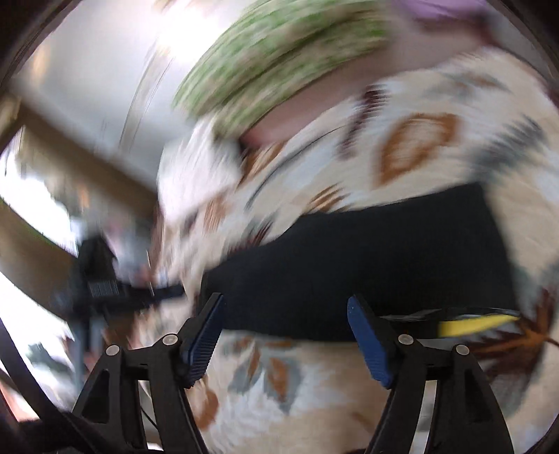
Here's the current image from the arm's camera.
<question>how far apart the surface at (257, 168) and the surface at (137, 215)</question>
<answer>roughly 961 millimeters</answer>
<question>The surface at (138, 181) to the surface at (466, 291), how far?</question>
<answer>roughly 1460 millimeters</answer>
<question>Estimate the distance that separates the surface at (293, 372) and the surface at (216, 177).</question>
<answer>roughly 498 millimeters</answer>
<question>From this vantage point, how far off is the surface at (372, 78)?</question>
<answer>roughly 325 millimeters</answer>
